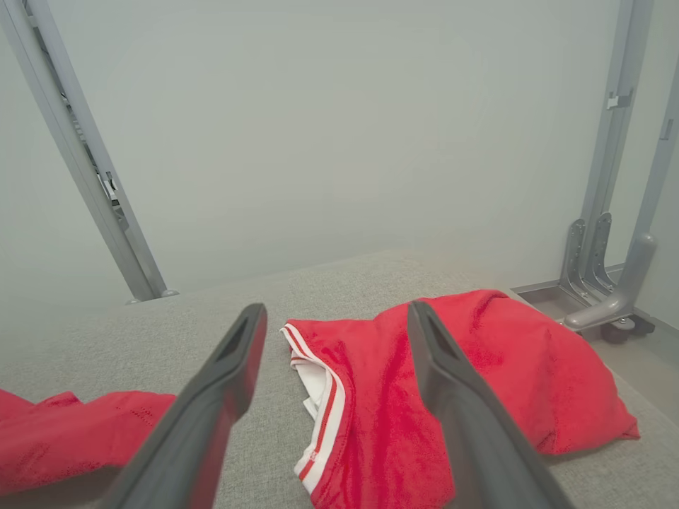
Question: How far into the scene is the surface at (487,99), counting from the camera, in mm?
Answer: 689 millimetres

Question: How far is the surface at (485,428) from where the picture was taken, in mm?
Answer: 65 millimetres

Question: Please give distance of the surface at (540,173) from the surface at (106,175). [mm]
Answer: 869 millimetres

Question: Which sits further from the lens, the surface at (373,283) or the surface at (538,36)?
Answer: the surface at (538,36)

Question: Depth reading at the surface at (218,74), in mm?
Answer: 610 millimetres

